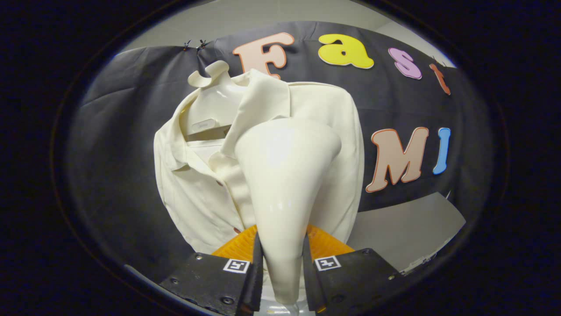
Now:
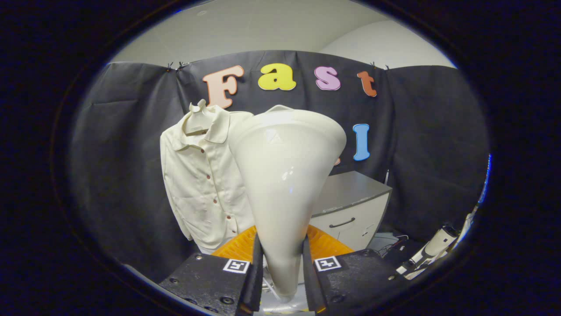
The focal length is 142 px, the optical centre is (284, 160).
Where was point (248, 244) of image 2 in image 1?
on the gripper
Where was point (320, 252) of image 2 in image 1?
on the gripper
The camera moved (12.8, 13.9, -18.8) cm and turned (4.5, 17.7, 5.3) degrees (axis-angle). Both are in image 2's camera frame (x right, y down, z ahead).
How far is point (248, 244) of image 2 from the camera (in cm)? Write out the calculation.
In image 1: it moves with the camera, so can't triangulate
Estimated depth ≈ 8.7 cm
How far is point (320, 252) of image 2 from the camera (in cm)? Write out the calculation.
In image 1: it moves with the camera, so can't triangulate
Estimated depth ≈ 7.5 cm
